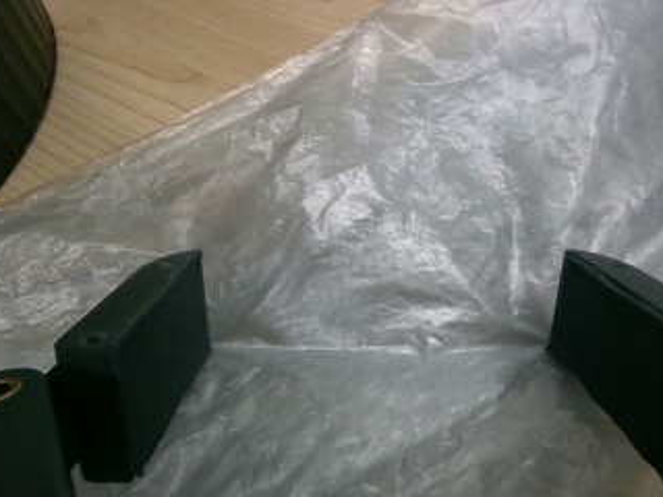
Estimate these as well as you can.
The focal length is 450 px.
Operator: Which object has the greater depth, the crinkled bag seen at column 402, row 187 or the surface at column 131, row 46?
Robot: the surface at column 131, row 46
Operator: Out of the surface at column 193, row 154 and the surface at column 620, row 34, which one is the farther away?
Robot: the surface at column 620, row 34
Operator: Distance from camera to the surface at column 527, row 119 minus distance to the surface at column 96, row 322: what is it?
Robot: 69 millimetres
Operator: For the log: distance between the crinkled bag seen at column 402, row 187 and the surface at column 527, row 119?
Robot: 47 millimetres
Operator: what is distance of the surface at column 405, row 330 to the camera
Robot: 106 millimetres
